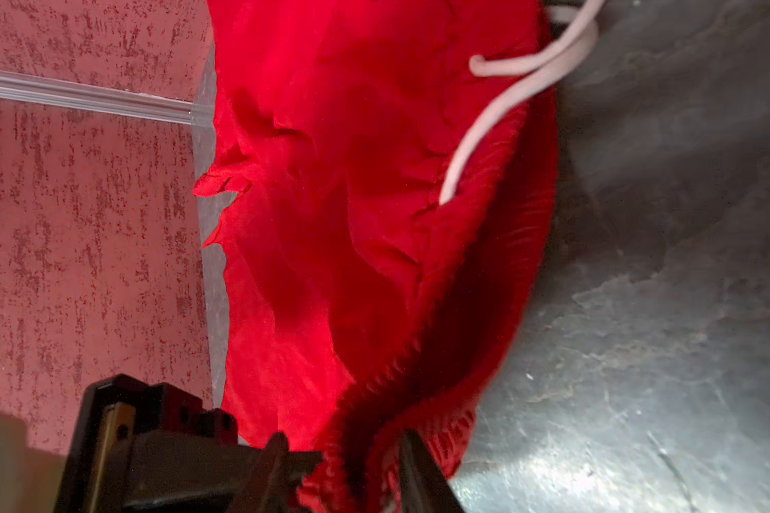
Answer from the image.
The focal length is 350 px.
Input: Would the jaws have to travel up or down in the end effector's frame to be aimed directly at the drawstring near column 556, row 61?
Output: It's up in the gripper's frame.
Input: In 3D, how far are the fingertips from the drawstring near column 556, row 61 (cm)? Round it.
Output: About 14 cm straight-line.
